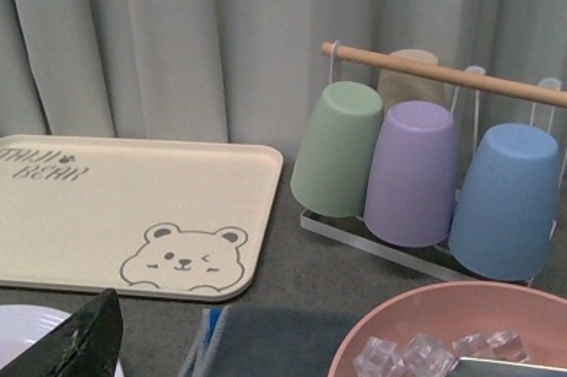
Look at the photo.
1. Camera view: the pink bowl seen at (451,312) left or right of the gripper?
right
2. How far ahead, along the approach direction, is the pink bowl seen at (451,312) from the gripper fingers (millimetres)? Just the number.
210
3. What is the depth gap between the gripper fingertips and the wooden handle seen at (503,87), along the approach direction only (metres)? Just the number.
0.386
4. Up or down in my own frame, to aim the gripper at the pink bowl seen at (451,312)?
down
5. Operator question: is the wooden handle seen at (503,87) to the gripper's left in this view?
No.
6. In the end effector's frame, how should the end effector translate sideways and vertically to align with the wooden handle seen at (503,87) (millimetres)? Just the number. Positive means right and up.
[164, -111]
